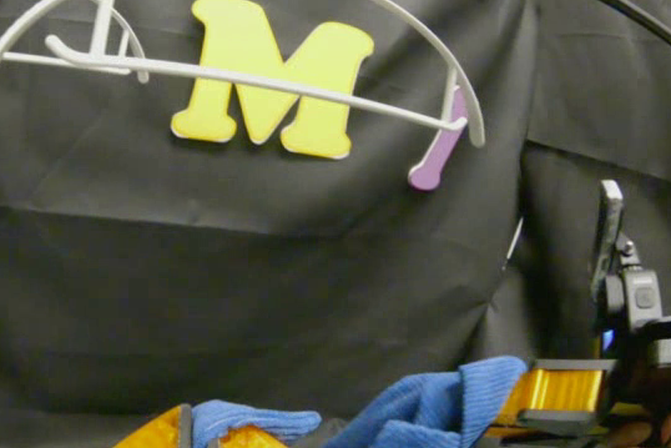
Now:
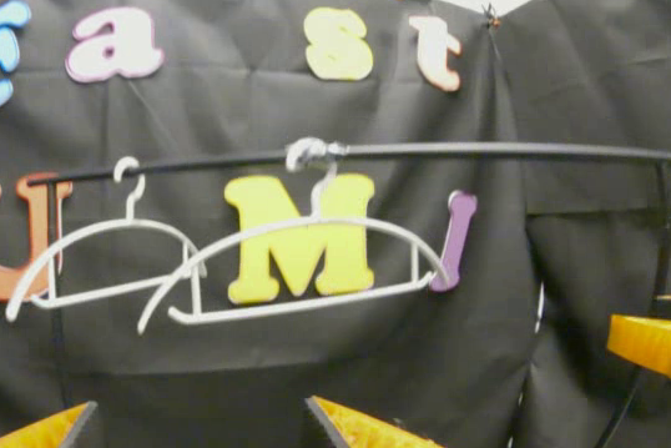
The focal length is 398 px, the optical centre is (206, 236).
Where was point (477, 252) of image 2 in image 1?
[463, 162]
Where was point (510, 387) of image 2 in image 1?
[462, 326]
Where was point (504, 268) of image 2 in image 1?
[488, 189]
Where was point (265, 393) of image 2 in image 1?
[195, 262]
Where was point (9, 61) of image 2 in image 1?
out of view
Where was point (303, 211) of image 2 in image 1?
[284, 53]
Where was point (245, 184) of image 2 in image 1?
[220, 2]
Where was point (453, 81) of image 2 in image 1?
out of view
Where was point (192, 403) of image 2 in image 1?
[102, 266]
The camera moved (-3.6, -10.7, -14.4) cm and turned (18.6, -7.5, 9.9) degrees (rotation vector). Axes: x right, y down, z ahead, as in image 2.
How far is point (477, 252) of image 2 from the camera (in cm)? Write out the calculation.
Match in image 1: (463, 162)
Lens distortion: too large to triangulate
Depth by eye ≈ 84.5 cm
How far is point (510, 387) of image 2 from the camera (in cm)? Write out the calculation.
Match in image 1: (462, 326)
Lens distortion: too large to triangulate
Depth by eye ≈ 84.3 cm
